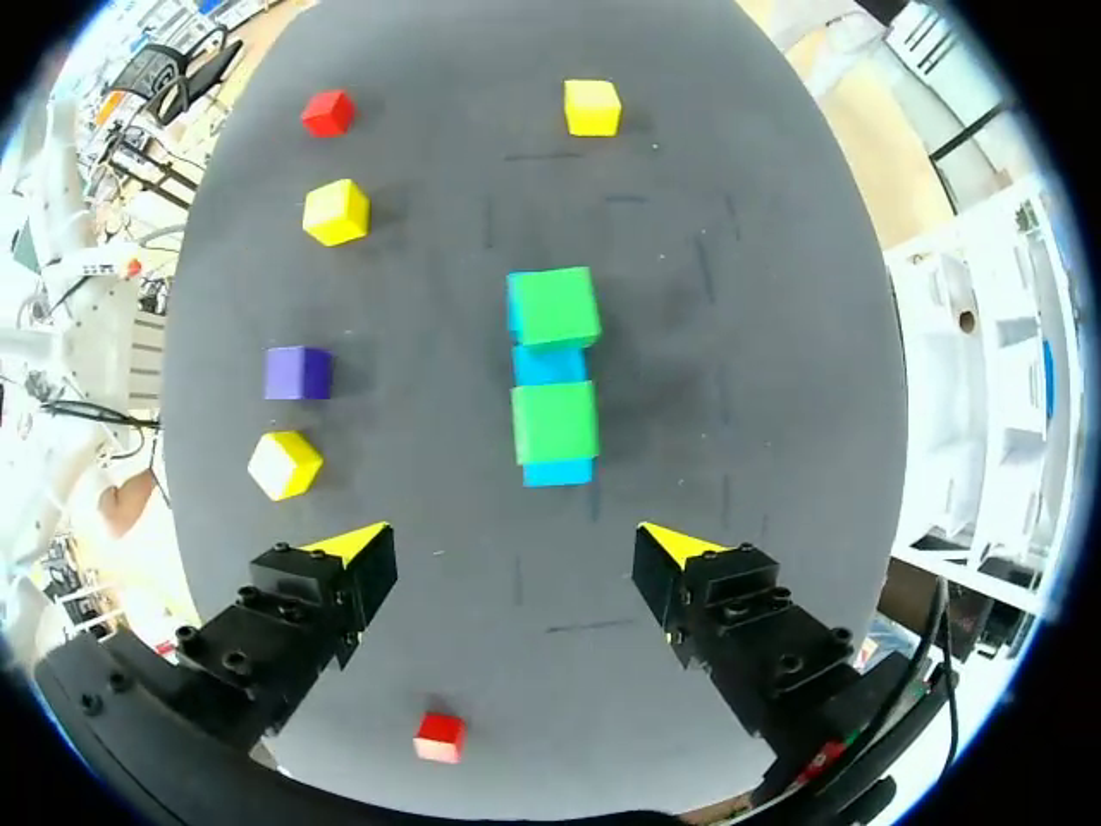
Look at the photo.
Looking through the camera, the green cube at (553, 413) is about 0.138 meters away.
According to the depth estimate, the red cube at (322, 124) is 0.192 meters from the camera.
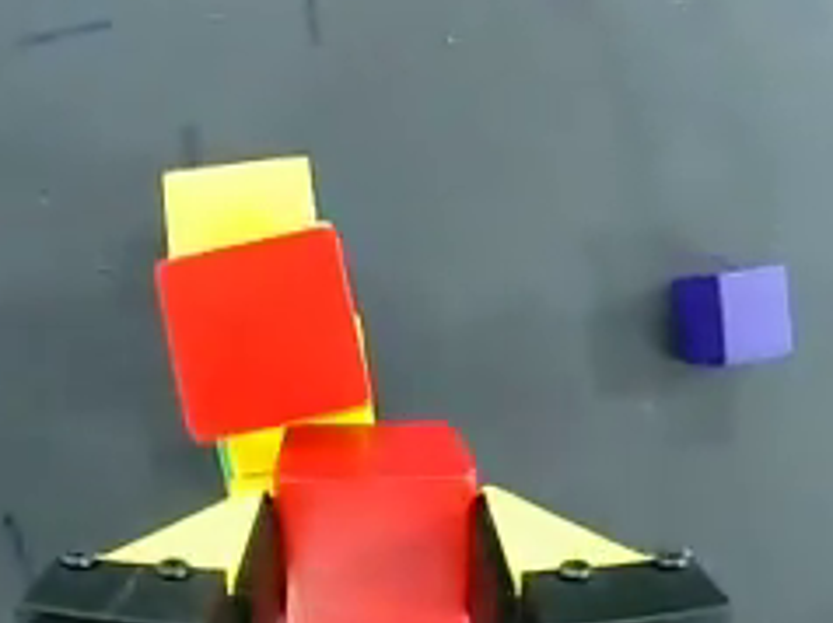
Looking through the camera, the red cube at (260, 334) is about 0.114 meters away.
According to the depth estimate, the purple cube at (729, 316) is 0.215 meters from the camera.
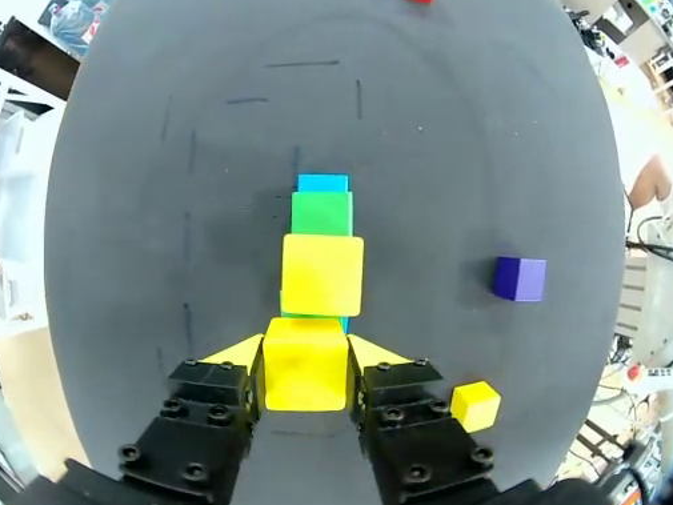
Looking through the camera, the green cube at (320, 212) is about 0.133 meters away.
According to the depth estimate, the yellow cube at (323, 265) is 0.103 meters from the camera.
